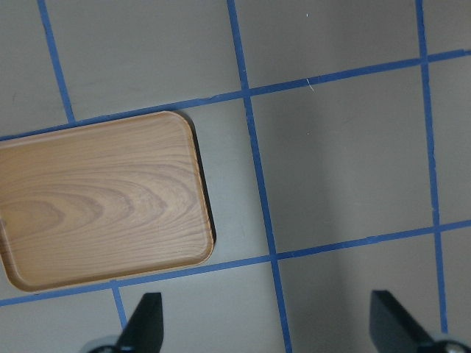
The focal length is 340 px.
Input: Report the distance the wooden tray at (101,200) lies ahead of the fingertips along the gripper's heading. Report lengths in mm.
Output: 327 mm.
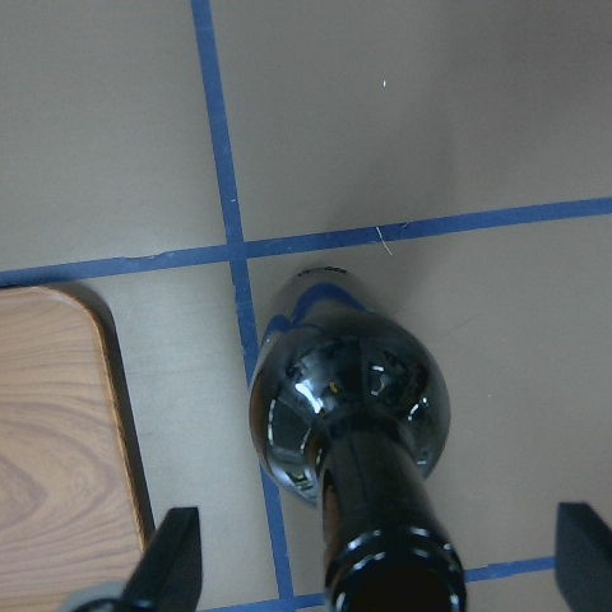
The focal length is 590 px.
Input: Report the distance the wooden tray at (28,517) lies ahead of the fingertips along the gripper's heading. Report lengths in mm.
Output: 201 mm.
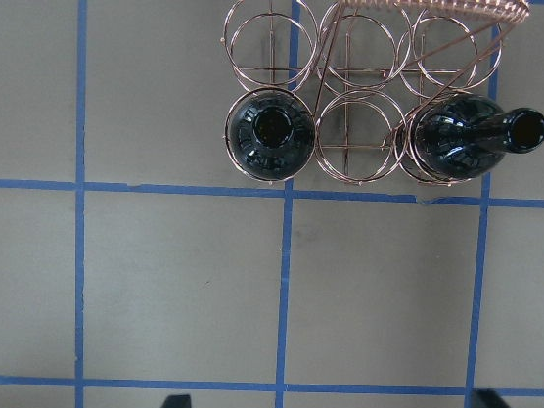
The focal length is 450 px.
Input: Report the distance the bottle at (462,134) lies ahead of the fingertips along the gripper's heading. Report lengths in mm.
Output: 206 mm.
